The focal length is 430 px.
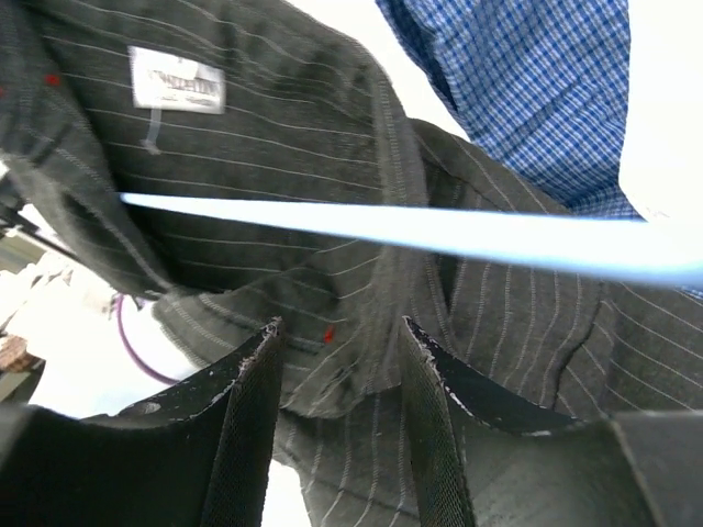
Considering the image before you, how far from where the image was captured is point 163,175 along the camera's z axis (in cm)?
19.2

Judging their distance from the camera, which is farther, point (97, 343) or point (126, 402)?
point (97, 343)

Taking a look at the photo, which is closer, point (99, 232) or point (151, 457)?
point (151, 457)

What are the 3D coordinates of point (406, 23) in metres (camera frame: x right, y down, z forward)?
(0.035, -0.155, 0.271)

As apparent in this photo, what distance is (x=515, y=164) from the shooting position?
305mm

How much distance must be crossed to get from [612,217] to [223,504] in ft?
1.066

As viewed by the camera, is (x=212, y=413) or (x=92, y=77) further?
(x=92, y=77)

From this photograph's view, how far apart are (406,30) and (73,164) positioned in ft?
0.697

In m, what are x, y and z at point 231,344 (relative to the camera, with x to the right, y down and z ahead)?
(-0.046, 0.030, 0.165)

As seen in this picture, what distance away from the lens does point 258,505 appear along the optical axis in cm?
10.8

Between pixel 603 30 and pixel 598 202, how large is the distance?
117 millimetres

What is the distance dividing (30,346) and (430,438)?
93.0cm

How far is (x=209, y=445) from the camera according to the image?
0.071m

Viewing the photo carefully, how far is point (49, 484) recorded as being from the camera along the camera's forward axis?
39 millimetres

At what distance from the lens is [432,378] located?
0.098 m

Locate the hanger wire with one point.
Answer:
(439, 236)

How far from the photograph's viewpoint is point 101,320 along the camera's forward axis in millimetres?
807

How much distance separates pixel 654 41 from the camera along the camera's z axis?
0.142 meters
